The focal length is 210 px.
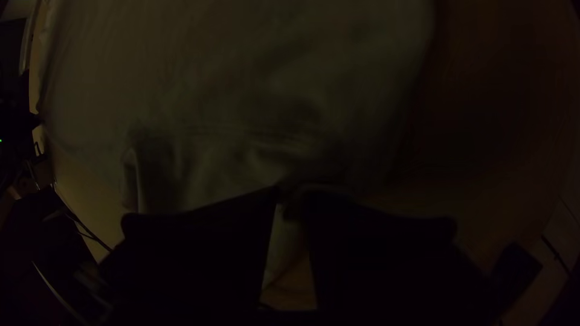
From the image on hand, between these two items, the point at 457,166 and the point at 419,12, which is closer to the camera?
the point at 419,12

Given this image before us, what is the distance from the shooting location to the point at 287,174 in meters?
0.10

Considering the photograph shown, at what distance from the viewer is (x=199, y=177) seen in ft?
0.34

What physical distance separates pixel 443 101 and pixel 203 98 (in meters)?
0.13

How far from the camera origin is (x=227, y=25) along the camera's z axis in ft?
0.31

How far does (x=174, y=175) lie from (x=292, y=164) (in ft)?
0.23

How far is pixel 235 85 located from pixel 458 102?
122mm

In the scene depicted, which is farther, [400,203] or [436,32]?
[400,203]

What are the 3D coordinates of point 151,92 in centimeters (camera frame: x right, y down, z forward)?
(-9.1, -3.0, 11.4)

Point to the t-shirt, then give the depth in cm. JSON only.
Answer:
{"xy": [229, 79], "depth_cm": 10.3}

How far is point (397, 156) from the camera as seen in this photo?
9.9 centimetres

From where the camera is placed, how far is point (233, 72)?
10.2 cm

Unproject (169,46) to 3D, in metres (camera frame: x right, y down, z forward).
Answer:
(-0.073, -0.056, 0.102)

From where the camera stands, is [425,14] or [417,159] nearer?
[425,14]

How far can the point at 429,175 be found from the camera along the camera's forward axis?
10.0 centimetres

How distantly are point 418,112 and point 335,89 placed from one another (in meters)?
0.05

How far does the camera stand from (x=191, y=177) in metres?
0.11

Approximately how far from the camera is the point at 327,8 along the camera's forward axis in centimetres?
8.4
